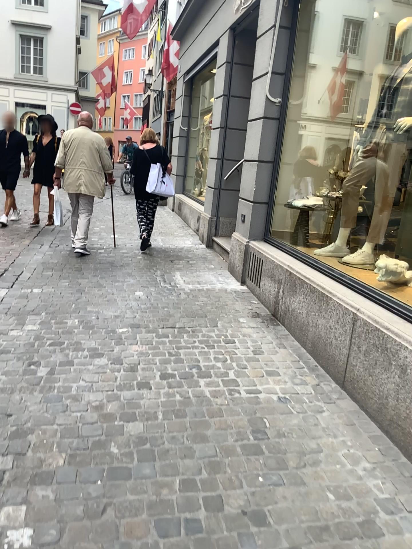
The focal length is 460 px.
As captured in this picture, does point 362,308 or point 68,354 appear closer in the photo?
point 362,308

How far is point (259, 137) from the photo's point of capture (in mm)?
4492

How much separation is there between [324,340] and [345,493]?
125cm

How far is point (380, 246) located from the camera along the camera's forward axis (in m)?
3.66

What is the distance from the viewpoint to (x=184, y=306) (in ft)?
13.1

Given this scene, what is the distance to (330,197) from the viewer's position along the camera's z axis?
4738 mm

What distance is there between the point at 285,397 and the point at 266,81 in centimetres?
307

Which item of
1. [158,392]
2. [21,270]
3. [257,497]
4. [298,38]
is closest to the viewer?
[257,497]

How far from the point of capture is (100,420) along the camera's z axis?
227cm

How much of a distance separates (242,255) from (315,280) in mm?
1601

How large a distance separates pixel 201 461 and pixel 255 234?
3.04 m

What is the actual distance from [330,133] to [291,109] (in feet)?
1.66

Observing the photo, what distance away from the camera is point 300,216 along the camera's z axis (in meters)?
4.84

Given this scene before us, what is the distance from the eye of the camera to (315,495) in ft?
6.17

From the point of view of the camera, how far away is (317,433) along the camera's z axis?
2.30m

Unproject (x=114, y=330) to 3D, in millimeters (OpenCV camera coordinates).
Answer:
(-679, 459, 3381)

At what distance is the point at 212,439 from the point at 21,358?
4.55ft

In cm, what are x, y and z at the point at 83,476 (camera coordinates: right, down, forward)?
(-50, 86, 189)

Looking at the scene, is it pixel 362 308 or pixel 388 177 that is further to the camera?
pixel 388 177

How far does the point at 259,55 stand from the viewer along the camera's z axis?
4418mm

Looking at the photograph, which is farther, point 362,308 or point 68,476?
point 362,308

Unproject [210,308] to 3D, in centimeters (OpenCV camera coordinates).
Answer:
(4, 36, 401)

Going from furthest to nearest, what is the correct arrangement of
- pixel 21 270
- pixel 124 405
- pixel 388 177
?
pixel 21 270 > pixel 388 177 > pixel 124 405
